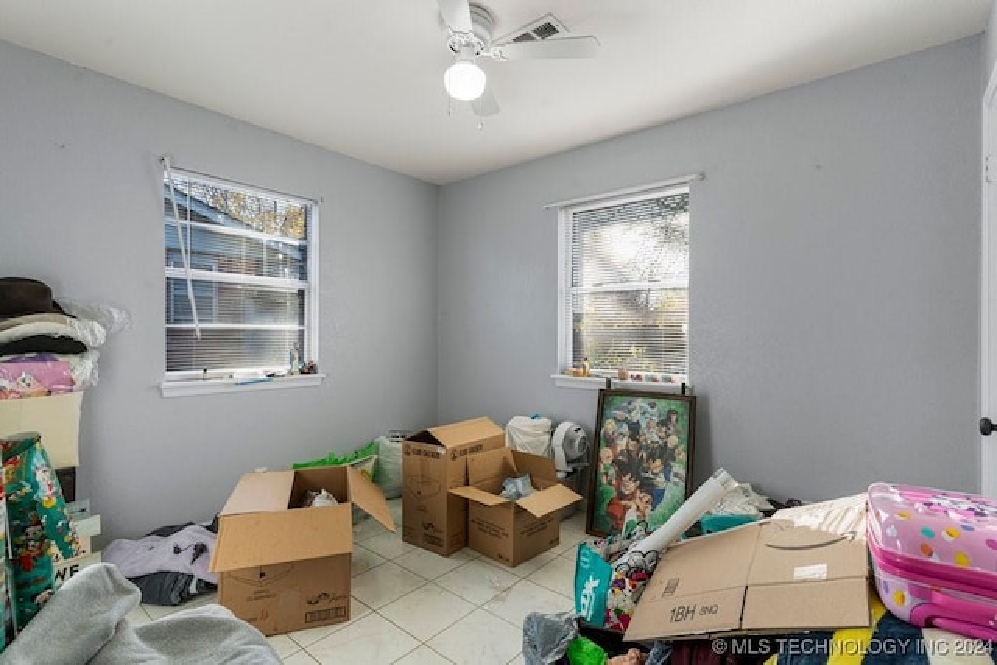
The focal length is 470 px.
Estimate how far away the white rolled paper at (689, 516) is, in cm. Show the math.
Opposite edges: (642, 553), (731, 475)
Real span ≈ 35.9 cm
Span in the image = sqrt((731 - 642)^2 + (553 - 475)^2) = 118 px
Distance from the camera = focal length * real span / span in the image = 470 * 35.9 / 118 = 143.0 cm
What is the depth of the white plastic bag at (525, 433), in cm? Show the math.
Opposite edges: (505, 433), (552, 433)
Real span ≈ 33.2 cm
Span in the image = 552 - 505 = 47 px
Distance from the camera = focal length * real span / span in the image = 470 * 33.2 / 47 = 332.0 cm
